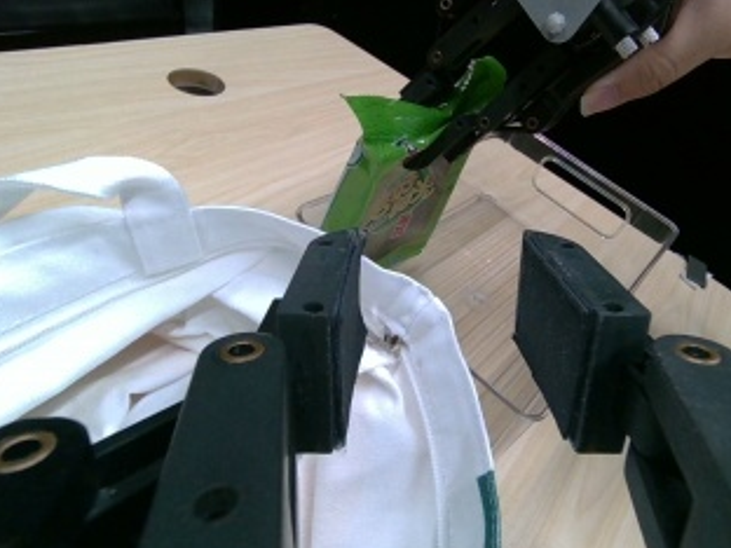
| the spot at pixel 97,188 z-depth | 18 centimeters |
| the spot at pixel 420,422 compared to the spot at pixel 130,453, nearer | the spot at pixel 130,453 |
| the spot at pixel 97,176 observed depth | 18 centimeters |
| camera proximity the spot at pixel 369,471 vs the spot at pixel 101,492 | the spot at pixel 101,492 |
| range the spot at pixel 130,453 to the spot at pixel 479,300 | 32 centimeters |
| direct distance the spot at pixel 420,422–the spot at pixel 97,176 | 15 centimeters |
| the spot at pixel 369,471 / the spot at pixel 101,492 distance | 16 centimeters |
